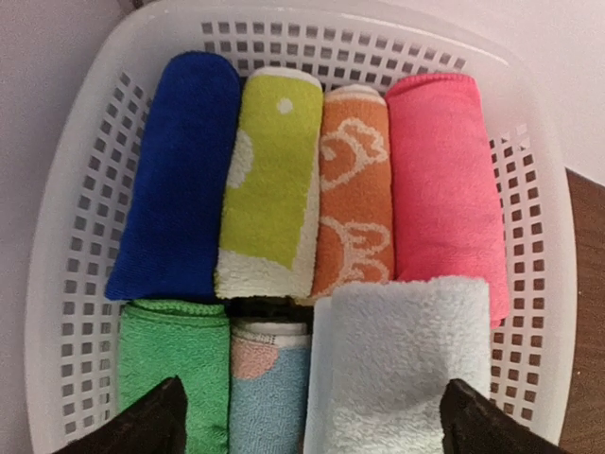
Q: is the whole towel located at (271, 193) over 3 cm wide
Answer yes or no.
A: yes
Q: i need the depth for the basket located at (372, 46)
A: The basket located at (372, 46) appears at a camera distance of 16.6 cm.
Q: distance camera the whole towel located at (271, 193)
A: From where the picture was taken, the whole towel located at (271, 193) is about 15.8 cm away.
